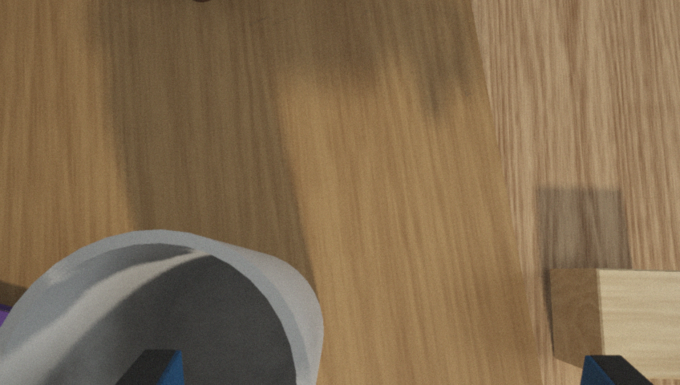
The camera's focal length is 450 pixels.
Q1. Camera-to-spot at pixel x=324, y=133 range? [m] Answer in JSON.
A1. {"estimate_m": 0.212}

Q2. Camera-to-block seen at x=618, y=317 range? [m] Answer in JSON.
A2. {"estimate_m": 0.163}

Q3. Camera-to-spot at pixel x=435, y=289 range? [m] Answer in JSON.
A3. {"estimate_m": 0.200}

Q4. Camera-to-spot at pixel x=628, y=213 range? [m] Answer in JSON.
A4. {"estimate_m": 0.208}

